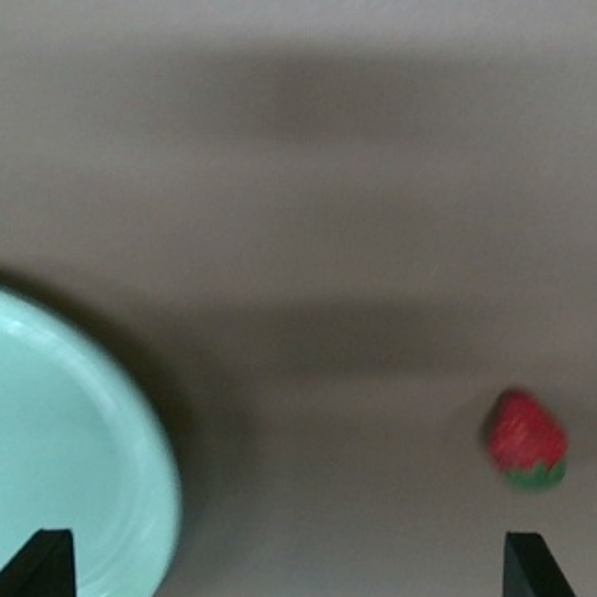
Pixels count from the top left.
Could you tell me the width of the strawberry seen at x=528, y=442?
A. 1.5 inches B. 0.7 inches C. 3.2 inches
A
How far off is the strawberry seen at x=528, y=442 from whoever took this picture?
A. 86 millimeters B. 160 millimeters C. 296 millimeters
C
